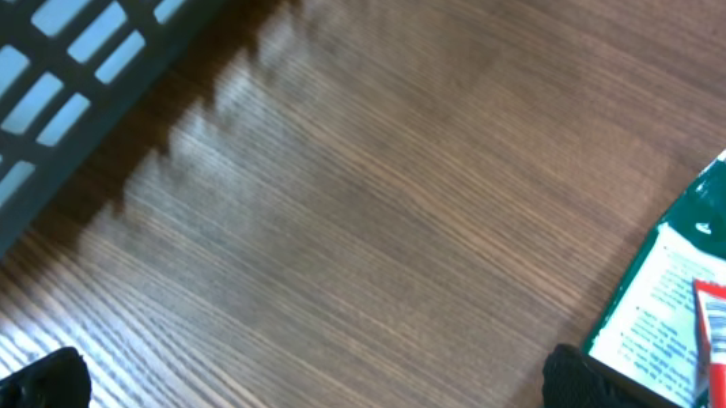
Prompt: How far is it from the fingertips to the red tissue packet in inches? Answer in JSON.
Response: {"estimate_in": 8.4}

